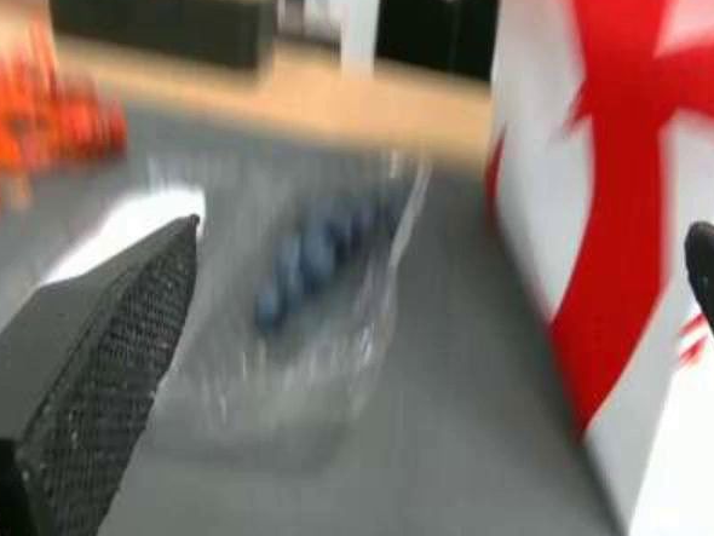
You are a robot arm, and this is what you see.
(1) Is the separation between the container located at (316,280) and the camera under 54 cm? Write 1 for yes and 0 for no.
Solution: 1
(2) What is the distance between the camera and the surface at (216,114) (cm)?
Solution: Approximately 56.2 cm.
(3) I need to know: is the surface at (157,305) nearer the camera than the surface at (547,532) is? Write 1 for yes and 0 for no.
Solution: 1
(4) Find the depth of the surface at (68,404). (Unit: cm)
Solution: Depth: 7.7 cm.
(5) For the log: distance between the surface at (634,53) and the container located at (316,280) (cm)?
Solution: Looks like 19.6 cm.
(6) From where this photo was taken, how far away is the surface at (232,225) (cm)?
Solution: It's about 40.2 cm away.
